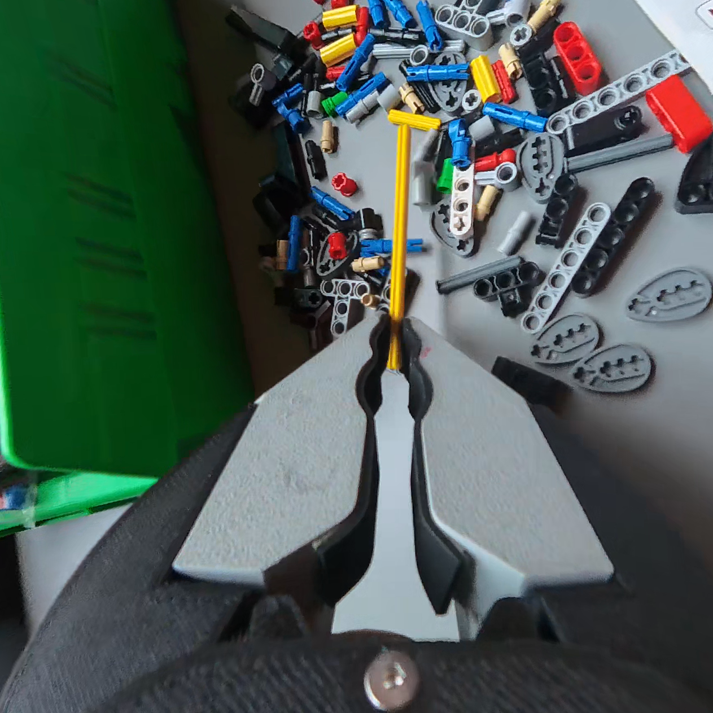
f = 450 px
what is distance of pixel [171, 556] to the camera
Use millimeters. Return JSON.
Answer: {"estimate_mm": 69}
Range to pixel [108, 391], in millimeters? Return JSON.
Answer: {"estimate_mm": 143}
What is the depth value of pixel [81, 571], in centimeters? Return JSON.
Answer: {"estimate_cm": 6.9}
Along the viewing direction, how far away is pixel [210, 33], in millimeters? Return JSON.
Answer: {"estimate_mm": 240}
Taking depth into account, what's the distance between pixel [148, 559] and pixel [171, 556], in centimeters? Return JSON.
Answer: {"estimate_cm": 0.3}
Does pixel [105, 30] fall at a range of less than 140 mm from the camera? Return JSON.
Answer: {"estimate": false}
